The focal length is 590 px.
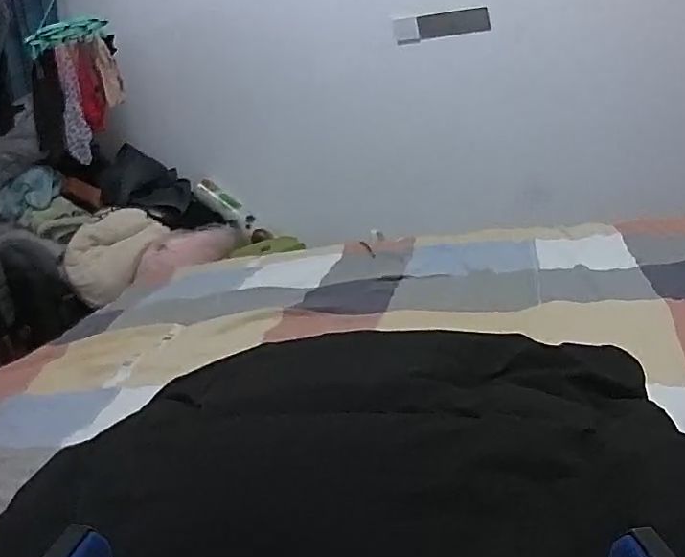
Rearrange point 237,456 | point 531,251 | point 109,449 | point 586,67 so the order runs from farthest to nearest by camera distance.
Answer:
point 586,67
point 531,251
point 109,449
point 237,456

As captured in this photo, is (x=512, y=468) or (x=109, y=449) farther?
(x=109, y=449)

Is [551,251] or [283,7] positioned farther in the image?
[283,7]

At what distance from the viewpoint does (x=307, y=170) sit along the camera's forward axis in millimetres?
2305

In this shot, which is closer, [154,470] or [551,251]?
[154,470]

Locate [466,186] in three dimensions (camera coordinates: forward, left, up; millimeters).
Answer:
(2158, -457, 350)

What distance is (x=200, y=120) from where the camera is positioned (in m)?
2.349

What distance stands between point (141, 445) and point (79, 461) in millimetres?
69

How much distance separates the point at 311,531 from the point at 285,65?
83.22 inches

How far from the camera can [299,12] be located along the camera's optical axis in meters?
2.099

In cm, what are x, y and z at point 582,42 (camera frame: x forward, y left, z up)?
(185.2, -82.9, 85.9)

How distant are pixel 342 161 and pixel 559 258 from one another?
135.0cm

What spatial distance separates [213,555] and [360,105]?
2018 mm

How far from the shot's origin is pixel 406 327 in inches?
35.09

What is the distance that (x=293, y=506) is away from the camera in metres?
0.334

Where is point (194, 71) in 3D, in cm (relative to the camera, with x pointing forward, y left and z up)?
(228.0, 60.2, 86.4)

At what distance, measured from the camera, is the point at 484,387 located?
0.421 m

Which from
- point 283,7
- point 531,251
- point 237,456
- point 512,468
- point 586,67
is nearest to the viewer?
point 512,468

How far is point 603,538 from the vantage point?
0.924 feet

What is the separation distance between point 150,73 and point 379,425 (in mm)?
2348

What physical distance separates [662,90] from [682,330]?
1.516 meters

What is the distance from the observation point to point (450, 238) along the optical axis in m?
1.269

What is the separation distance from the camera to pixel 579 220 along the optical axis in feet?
6.801
